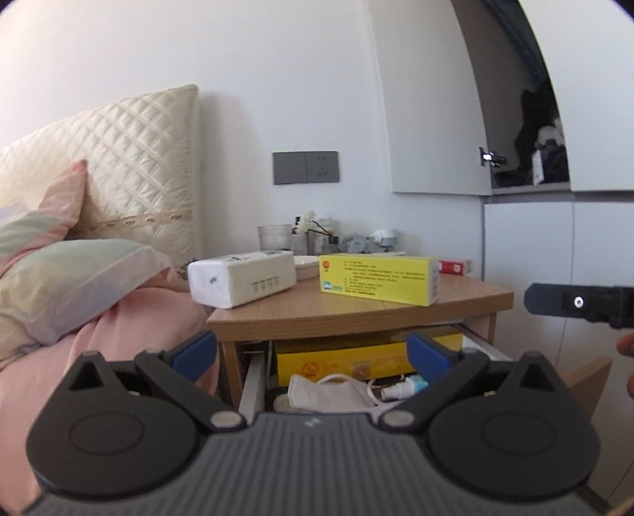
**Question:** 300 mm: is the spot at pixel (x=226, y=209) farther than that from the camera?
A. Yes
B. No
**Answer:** A.

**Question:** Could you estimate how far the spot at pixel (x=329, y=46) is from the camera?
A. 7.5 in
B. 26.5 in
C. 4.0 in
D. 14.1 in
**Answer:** B.

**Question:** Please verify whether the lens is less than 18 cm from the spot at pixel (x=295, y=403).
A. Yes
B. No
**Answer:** B.

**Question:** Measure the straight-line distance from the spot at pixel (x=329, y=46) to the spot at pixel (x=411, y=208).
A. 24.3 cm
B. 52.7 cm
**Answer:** B.

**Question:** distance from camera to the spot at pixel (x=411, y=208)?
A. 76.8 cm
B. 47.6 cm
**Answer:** A.

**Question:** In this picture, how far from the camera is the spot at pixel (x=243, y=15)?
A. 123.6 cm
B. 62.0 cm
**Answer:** B.

